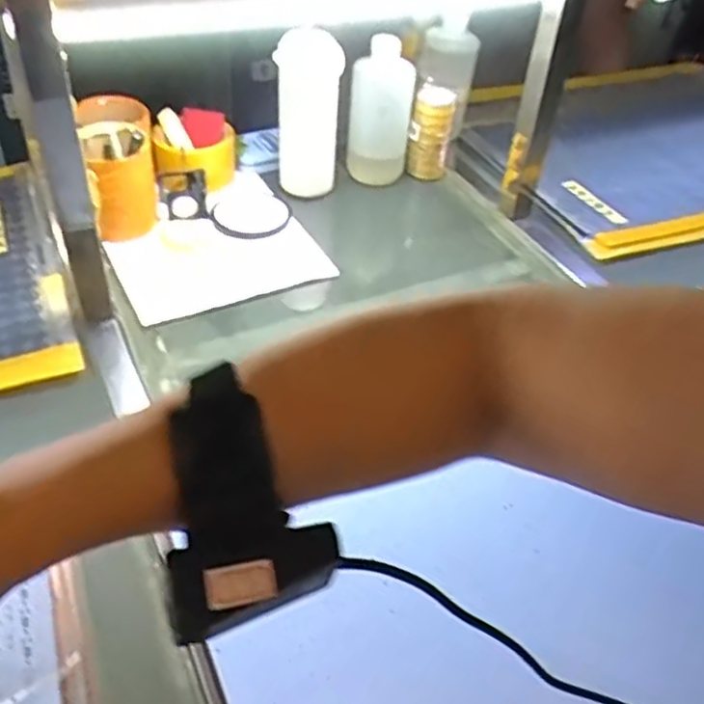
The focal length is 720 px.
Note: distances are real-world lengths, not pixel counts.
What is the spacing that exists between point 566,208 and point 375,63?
298 millimetres

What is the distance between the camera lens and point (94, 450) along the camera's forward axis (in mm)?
272

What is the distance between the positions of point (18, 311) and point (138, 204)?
0.166 m

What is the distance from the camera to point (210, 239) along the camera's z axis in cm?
80.8

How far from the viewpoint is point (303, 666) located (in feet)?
1.522

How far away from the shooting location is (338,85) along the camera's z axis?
0.804m

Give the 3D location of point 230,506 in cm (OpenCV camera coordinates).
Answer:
(-4.8, 6.1, 28.5)

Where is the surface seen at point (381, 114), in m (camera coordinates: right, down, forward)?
(0.035, -0.283, 0.862)

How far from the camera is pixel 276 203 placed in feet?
2.777

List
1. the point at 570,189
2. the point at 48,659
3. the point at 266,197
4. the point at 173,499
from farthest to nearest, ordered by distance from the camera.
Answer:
the point at 570,189 > the point at 266,197 > the point at 48,659 > the point at 173,499

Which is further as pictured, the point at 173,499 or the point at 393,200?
the point at 393,200

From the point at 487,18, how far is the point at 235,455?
2.454 feet

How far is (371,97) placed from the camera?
852mm

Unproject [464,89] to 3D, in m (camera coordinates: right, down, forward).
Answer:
(0.157, -0.366, 1.009)

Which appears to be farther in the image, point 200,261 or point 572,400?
point 200,261

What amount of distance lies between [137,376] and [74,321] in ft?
0.317

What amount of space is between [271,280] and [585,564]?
1.404 feet

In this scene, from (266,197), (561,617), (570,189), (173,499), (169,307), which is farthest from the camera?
(570,189)

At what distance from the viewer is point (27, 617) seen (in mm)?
466

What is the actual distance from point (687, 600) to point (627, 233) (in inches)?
19.87

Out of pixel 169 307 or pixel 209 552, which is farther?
pixel 169 307

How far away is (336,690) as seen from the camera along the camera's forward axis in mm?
459

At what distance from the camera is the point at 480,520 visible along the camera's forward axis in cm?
54.9
